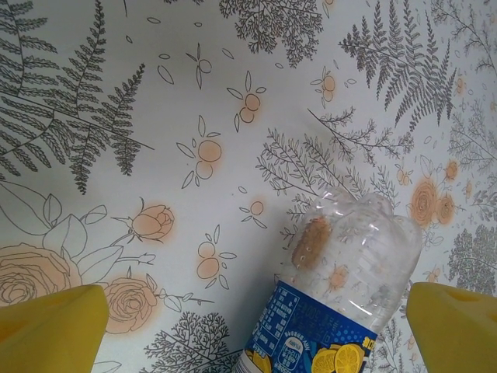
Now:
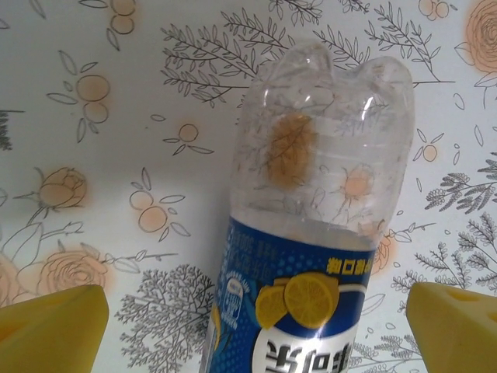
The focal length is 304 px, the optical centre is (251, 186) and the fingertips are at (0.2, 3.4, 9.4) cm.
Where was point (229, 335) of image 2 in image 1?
out of view
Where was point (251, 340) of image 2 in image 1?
out of view
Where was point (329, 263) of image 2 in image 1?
[364, 340]
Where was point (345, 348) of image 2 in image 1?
out of view
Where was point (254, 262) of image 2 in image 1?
[317, 328]
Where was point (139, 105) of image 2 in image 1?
[234, 176]
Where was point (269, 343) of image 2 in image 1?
out of view
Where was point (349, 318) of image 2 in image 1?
out of view
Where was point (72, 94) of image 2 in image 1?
[194, 150]
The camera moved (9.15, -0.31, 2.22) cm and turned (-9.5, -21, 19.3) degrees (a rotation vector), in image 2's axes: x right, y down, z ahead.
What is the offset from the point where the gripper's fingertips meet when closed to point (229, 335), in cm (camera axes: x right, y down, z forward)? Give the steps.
In image 1: out of view, so can't triangulate
Depth by eye ≈ 10.2 cm
Right of the camera = (x − centre x) × depth ÷ focal length = (229 − 251) × 10.2 ÷ 304 = -0.7 cm
Down from the camera = (y − centre y) × depth ÷ focal length = (335 − 186) × 10.2 ÷ 304 = 5.0 cm
From the fingertips = (right, down, depth) − fingertips = (-0.7, 5.0, 10.2) − (0.2, 3.4, 9.4) = (-0.9, 1.6, 0.8) cm
If I closed now, would that point be between the fingertips? maybe
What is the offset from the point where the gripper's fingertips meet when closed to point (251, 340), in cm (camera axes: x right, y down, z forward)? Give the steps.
In image 1: out of view, so can't triangulate
Depth by eye ≈ 9.7 cm
Right of the camera = (x − centre x) × depth ÷ focal length = (251 − 251) × 9.7 ÷ 304 = 0.0 cm
Down from the camera = (y − centre y) × depth ÷ focal length = (340 − 186) × 9.7 ÷ 304 = 4.9 cm
From the fingertips = (right, down, depth) − fingertips = (0.0, 4.9, 9.7) − (0.2, 3.4, 9.4) = (-0.2, 1.5, 0.3) cm
If I closed now, would that point be between the fingertips? maybe
